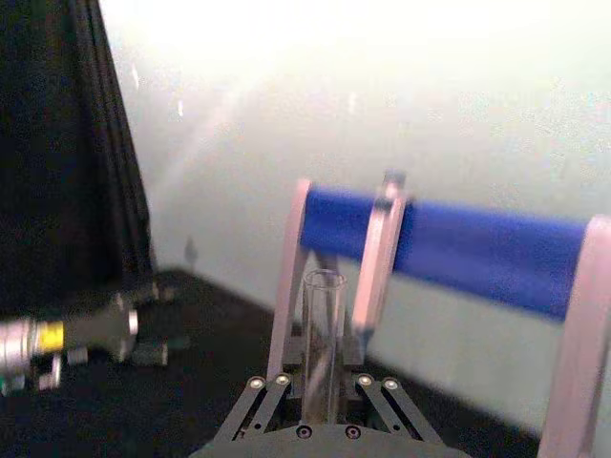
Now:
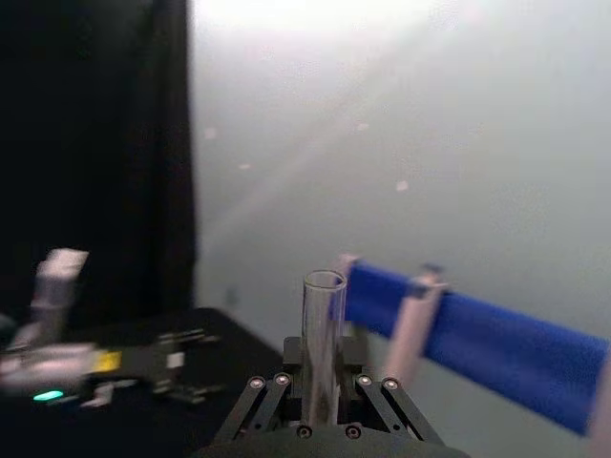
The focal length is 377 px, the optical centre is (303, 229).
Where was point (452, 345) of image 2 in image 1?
[423, 257]
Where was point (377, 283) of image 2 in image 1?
[337, 206]
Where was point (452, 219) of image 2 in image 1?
[409, 129]
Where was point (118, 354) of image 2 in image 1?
[60, 324]
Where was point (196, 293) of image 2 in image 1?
[153, 251]
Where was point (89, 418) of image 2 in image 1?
[50, 396]
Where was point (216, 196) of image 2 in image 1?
[153, 144]
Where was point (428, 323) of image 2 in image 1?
[395, 238]
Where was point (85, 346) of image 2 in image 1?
[20, 323]
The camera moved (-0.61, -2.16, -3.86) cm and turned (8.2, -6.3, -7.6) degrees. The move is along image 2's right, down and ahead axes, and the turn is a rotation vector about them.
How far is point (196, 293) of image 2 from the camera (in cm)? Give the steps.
In image 1: (153, 251)
Lens distortion: small
Without the rotation = (153, 251) rotated by (-8.2, 6.3, 7.6) degrees = (192, 287)
Shift in y = 287 − 293 = -6 px, too small to triangulate
Depth ≈ 111.9 cm
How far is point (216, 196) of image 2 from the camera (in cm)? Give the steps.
In image 1: (153, 144)
Lens distortion: small
Without the rotation = (153, 144) rotated by (-8.2, 6.3, 7.6) degrees = (210, 186)
Shift in y = 186 − 196 = -10 px
Pixels from centre = 186 − 229 = -43 px
Depth = (focal length × move down − pixels from centre × move ahead) / shift = (377 × (-2.16) − (-43) × (-3.86)) / (-10) = (-814.32 − 165.98) / (-10) = -980.3 / (-10) = 98.0 cm
